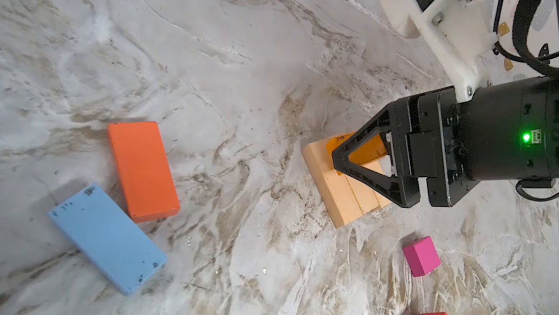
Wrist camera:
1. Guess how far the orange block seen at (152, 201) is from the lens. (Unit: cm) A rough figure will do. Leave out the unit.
21
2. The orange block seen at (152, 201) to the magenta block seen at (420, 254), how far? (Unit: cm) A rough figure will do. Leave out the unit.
24
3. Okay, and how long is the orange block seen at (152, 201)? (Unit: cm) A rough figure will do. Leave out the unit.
6
